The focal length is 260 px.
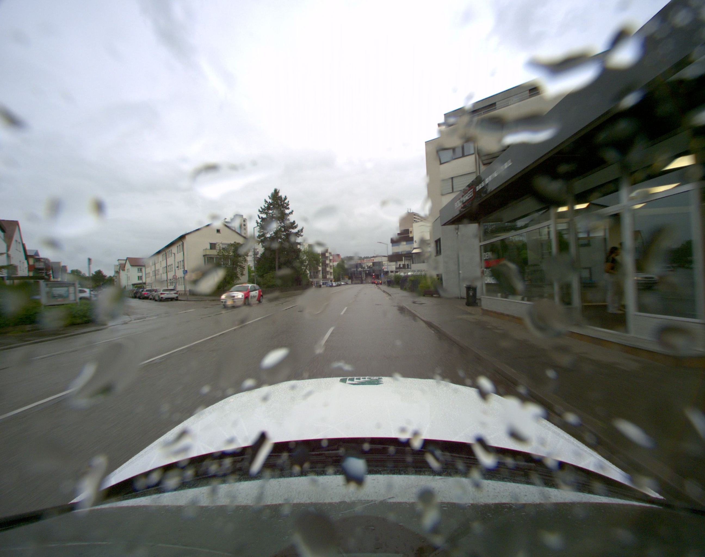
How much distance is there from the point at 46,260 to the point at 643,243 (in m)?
98.4

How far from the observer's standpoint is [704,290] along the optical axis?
355 cm

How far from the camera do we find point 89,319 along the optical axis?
12.4 m

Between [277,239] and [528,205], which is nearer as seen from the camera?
[528,205]

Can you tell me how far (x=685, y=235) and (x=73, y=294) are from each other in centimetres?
2001

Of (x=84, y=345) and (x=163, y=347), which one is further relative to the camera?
(x=84, y=345)

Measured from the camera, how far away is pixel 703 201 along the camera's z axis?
3.52 m

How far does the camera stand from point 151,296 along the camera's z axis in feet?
107

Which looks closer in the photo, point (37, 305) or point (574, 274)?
point (574, 274)

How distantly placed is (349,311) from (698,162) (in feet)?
35.4

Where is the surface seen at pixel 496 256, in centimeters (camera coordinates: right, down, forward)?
(442, -65, 839)

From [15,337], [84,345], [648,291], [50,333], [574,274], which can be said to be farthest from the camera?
[50,333]

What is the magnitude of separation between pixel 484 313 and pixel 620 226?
4925mm

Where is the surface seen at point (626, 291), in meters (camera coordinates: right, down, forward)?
(4.51, 0.25, 4.43)

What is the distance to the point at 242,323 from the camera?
9398 mm

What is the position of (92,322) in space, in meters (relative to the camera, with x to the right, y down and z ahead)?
(-12.55, 2.13, 12.52)

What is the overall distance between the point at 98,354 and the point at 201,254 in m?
39.5

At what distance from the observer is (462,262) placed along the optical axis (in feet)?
63.7

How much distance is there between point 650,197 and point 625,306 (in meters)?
1.76

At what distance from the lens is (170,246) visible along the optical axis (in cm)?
4712

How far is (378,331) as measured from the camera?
743cm

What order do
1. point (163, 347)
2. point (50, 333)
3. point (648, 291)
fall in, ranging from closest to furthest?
point (648, 291) → point (163, 347) → point (50, 333)

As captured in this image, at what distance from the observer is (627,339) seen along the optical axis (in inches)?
161
